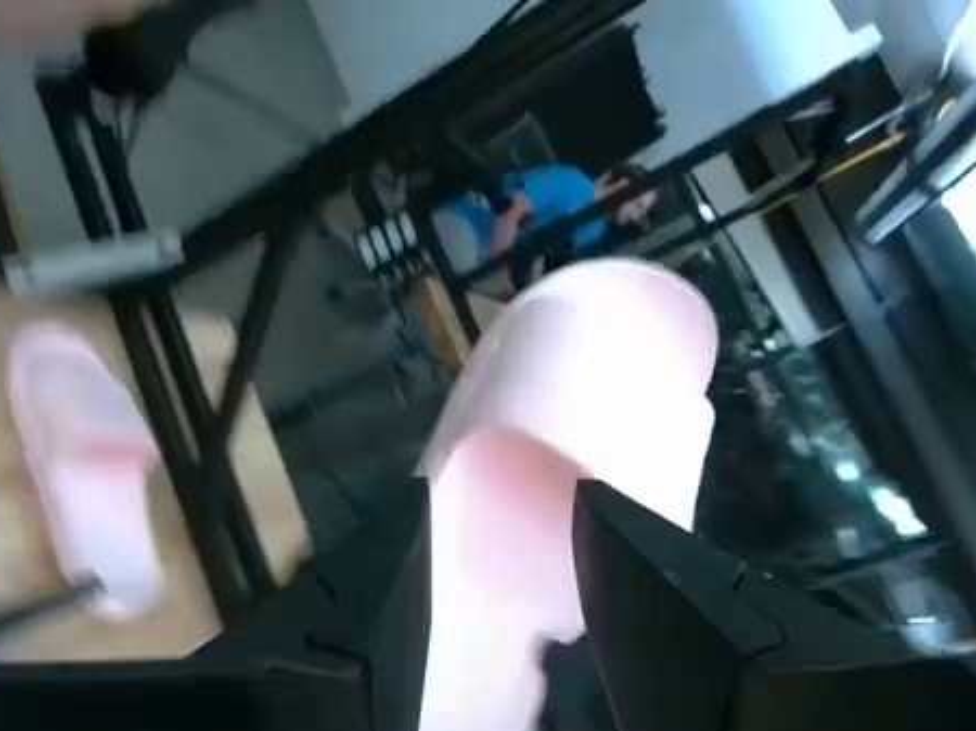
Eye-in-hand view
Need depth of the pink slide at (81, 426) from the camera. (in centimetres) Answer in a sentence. The pink slide at (81, 426) appears at a camera distance of 56.3 cm.
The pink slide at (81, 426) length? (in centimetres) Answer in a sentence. The longest side of the pink slide at (81, 426) is approximately 26.5 cm.
